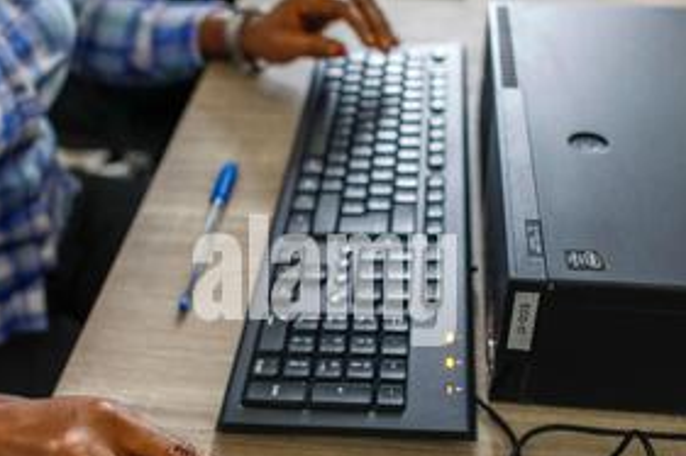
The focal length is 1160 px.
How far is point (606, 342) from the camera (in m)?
0.69
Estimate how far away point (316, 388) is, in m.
0.72
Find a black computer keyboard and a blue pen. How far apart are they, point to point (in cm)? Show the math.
Black computer keyboard: at (367, 259), depth ≈ 79.5 cm
Blue pen: at (211, 228), depth ≈ 87.4 cm
Gap across the image ≈ 11.8 cm
Depth gap = 87.4 - 79.5 = 7.9 cm
Distance = √(gap across the image² + depth gap²) = √(11.8² + 7.9²) = 14.2 cm
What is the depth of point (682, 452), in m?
0.71
